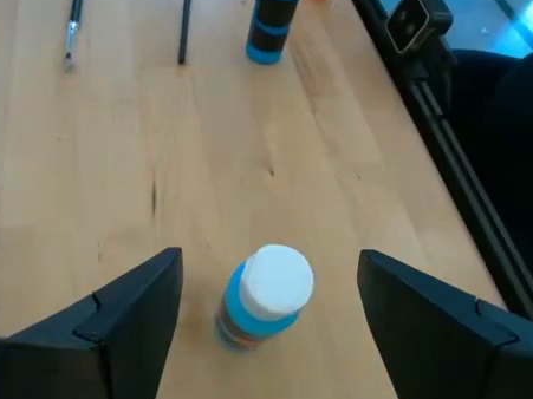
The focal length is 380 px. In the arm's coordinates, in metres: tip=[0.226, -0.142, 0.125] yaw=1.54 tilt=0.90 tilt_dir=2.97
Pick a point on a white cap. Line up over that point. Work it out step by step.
White cap: pixel (275, 279)
Spot straight below the gripper: (238, 311)
Error right in the image ≈ 0.012 m
Error up in the image ≈ 0.008 m
Image right, in the arm's axes = (cos(yaw), sin(yaw)) = (cos(1.54), sin(1.54)) = (0.031, 1.000)
Image up, in the arm's axes = (-sin(yaw), cos(yaw)) = (-1.000, 0.031)
Move = error right × image right + error up × image up = 0.012 × (0.031, 1.000) + 0.008 × (-1.000, 0.031) = (-0.008, 0.012) m
New position = tip + move = (0.226, -0.142) + (-0.008, 0.012) = (0.218, -0.130) m
Distance to move = √((-0.008)² + 0.012²) = 0.014 m
Lined up already (within 0.02 m)? 0.014 < 0.02, so yes
